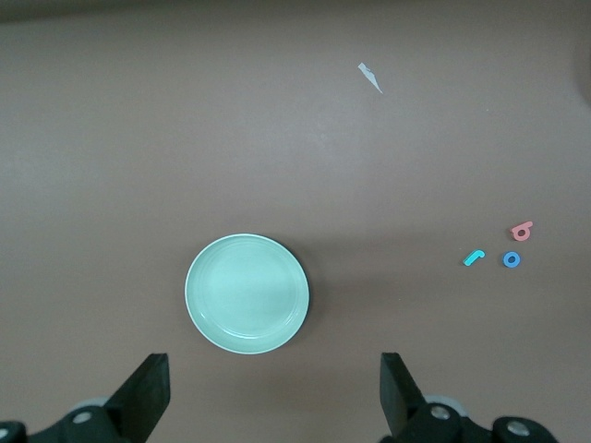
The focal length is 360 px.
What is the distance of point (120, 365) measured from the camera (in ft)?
2.05

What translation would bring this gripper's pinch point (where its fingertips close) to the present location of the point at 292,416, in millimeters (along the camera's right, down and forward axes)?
(0, 269, 452)

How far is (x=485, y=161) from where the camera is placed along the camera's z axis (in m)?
0.54

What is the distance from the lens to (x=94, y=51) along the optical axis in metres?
0.56

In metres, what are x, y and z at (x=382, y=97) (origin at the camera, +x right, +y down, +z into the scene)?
(0.127, -0.193, 0.538)

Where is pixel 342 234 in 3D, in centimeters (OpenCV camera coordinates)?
(7.0, 1.5, 57.1)

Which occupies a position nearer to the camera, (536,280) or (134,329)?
(536,280)

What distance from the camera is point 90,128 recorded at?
1.876ft

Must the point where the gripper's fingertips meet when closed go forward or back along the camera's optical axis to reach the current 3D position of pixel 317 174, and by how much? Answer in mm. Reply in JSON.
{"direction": "forward", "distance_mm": 396}

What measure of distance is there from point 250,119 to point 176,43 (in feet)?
0.53

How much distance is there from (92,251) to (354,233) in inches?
17.21

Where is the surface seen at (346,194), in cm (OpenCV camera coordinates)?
(7.6, -4.9, 56.2)

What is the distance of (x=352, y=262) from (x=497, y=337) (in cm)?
26.6

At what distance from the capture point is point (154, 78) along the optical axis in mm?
555

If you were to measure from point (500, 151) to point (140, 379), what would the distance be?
57.3 centimetres

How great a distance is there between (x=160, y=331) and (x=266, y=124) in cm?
39.2

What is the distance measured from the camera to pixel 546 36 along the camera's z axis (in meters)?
0.51

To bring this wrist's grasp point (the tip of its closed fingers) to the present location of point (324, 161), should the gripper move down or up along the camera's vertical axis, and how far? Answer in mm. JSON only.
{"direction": "up", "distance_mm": 161}

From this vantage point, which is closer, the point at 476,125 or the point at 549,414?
the point at 476,125

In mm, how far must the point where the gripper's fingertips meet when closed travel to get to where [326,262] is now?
418

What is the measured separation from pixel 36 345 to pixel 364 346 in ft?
1.89

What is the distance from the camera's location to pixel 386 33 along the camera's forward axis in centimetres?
52.5

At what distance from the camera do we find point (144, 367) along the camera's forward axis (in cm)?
13.2

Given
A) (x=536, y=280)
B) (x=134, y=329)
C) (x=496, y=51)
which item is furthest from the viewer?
(x=134, y=329)

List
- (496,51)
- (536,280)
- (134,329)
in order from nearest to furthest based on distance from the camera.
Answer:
(496,51) → (536,280) → (134,329)

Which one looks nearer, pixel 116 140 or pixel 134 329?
pixel 116 140

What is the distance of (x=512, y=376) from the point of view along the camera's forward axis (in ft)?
1.91
